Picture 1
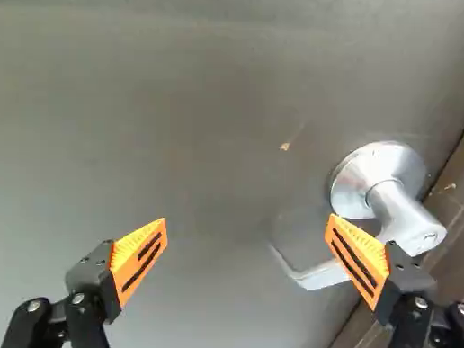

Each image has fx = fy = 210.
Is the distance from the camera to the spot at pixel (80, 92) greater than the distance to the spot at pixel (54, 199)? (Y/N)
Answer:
N
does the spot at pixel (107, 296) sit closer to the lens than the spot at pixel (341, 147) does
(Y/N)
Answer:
Y
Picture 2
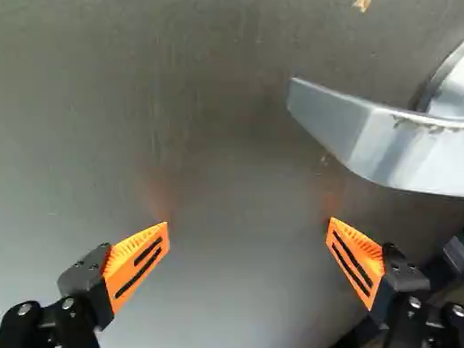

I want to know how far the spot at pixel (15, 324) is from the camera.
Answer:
0.095m
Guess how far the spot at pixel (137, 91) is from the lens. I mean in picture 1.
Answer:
0.166m
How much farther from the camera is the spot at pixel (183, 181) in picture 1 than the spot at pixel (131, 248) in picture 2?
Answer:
0.065m
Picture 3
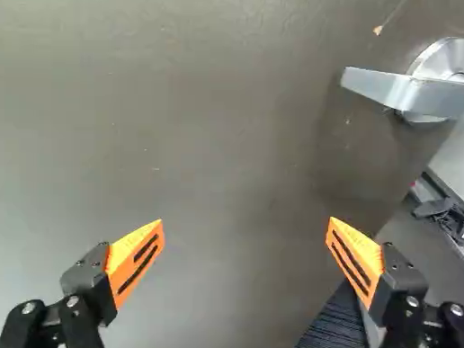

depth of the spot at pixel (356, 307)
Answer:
1.007m
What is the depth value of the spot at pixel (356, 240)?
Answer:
0.141m
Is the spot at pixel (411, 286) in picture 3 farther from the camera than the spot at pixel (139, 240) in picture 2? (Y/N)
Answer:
N
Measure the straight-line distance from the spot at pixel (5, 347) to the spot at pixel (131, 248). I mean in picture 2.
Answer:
0.063m
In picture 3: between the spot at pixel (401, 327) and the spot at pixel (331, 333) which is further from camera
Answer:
the spot at pixel (331, 333)
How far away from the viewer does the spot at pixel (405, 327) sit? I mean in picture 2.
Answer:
0.089m
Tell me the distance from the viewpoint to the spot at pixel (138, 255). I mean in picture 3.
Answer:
0.147m
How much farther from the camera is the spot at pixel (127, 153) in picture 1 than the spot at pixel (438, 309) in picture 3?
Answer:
0.091m
